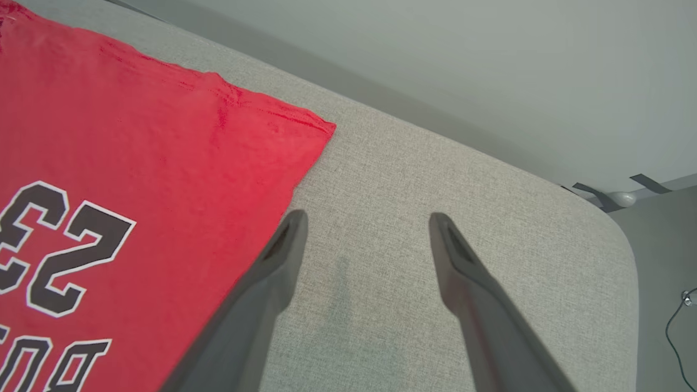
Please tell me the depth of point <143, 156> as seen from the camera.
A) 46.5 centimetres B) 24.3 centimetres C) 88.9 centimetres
B) 24.3 centimetres
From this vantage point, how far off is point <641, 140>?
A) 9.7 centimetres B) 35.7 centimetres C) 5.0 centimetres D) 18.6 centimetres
B) 35.7 centimetres
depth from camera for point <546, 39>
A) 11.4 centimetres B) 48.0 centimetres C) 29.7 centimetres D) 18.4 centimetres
C) 29.7 centimetres
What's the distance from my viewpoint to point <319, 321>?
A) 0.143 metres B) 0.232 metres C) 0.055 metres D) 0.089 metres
B) 0.232 metres
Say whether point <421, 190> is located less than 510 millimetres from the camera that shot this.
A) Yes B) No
A) Yes
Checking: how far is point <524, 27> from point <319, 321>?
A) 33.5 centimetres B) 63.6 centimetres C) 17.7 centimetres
A) 33.5 centimetres
